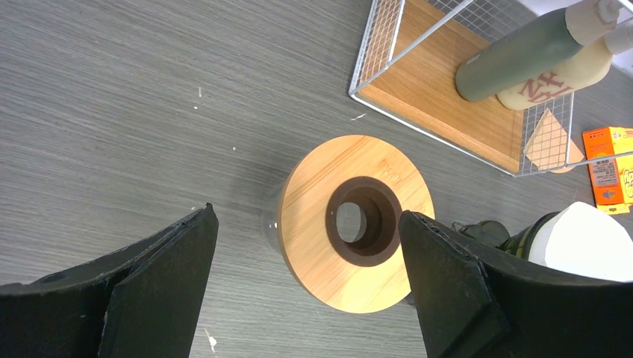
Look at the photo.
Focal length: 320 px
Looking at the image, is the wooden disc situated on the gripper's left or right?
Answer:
right
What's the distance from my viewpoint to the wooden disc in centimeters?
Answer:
around 20.8 cm
